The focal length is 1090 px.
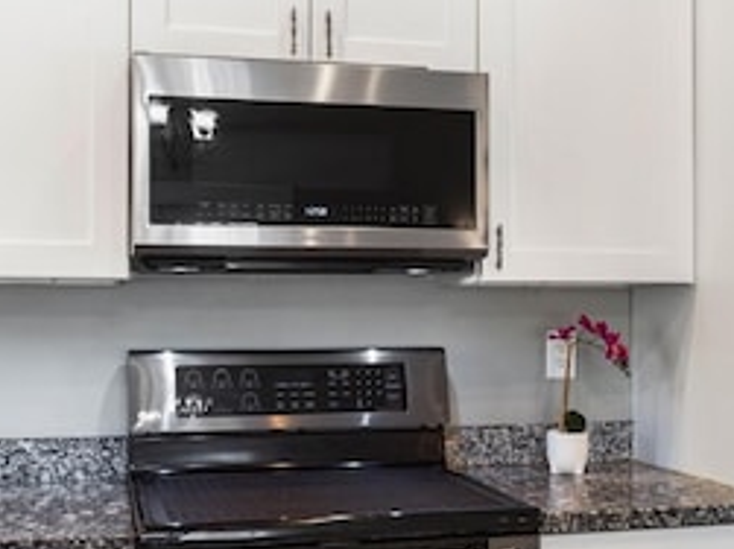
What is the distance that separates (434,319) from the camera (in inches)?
105

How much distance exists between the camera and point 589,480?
2.44 metres

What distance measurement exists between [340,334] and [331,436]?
260 millimetres

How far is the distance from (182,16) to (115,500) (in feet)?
3.25

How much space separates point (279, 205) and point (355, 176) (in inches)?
6.8

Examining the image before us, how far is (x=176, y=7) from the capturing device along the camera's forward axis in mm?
2247

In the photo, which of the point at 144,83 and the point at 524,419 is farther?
the point at 524,419

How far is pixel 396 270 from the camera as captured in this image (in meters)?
2.35

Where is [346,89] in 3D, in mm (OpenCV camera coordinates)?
(-42, -371, 2252)

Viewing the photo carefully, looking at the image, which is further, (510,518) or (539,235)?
(539,235)

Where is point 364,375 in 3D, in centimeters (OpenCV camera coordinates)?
(-1, 24, 252)

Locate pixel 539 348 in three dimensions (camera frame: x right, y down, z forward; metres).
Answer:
(0.43, 0.19, 2.72)

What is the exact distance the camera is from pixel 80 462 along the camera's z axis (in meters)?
2.40

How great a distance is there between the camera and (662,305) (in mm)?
2652

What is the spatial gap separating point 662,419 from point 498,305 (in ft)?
1.59

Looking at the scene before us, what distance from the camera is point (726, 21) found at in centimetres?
244

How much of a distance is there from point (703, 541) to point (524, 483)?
16.7 inches

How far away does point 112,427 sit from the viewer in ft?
8.00

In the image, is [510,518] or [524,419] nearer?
[510,518]

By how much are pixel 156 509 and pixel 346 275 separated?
0.81 metres

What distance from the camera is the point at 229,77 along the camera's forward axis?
2191mm
